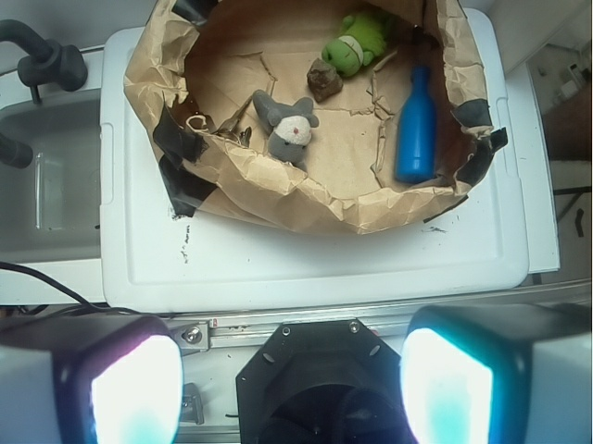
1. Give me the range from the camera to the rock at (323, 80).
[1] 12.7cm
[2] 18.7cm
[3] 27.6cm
[3] 27.6cm
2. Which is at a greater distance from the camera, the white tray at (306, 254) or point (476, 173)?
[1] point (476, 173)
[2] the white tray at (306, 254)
[2] the white tray at (306, 254)
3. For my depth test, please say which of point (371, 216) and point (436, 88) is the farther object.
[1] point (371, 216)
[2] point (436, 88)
[2] point (436, 88)
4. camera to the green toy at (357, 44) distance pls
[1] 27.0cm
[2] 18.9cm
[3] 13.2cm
[1] 27.0cm
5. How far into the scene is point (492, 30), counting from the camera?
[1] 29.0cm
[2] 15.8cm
[1] 29.0cm
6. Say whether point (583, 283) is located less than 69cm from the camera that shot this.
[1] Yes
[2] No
[1] Yes
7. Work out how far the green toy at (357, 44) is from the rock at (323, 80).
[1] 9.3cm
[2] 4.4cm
[2] 4.4cm
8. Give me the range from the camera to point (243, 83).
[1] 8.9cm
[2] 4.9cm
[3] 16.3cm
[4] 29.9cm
[4] 29.9cm
